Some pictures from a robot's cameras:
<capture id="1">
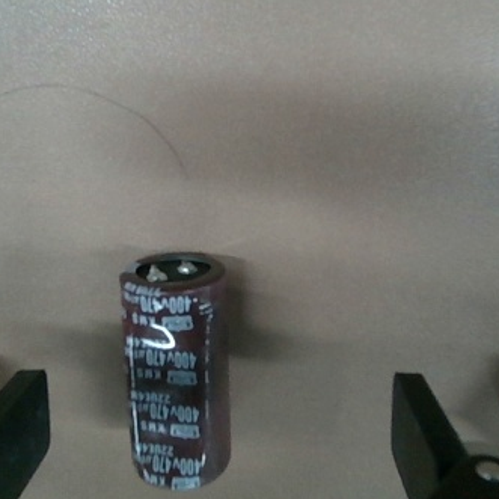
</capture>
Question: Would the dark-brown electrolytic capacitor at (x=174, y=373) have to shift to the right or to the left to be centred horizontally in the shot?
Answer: right

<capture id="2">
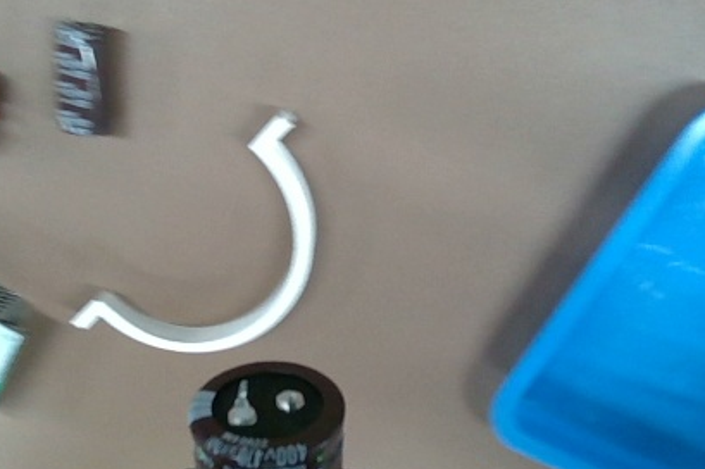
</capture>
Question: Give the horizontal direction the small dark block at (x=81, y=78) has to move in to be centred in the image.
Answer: right

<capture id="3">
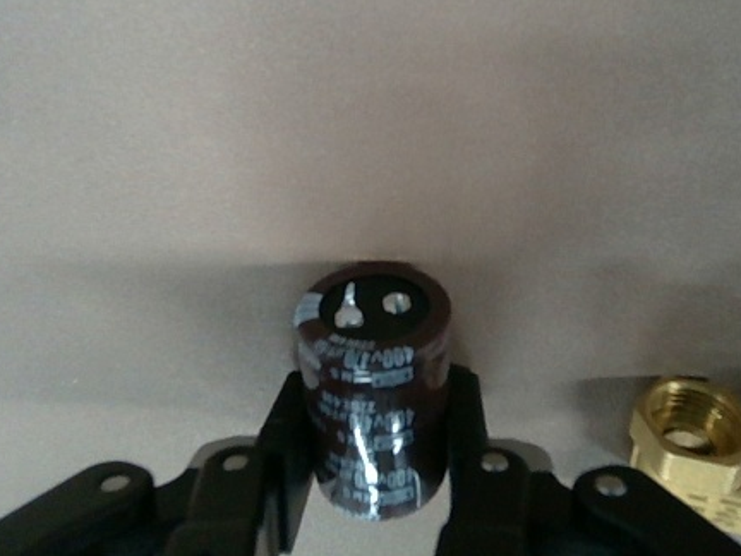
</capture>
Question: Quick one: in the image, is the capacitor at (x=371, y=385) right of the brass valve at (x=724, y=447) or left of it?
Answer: left

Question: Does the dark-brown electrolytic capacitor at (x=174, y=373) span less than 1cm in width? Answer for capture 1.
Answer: Nope

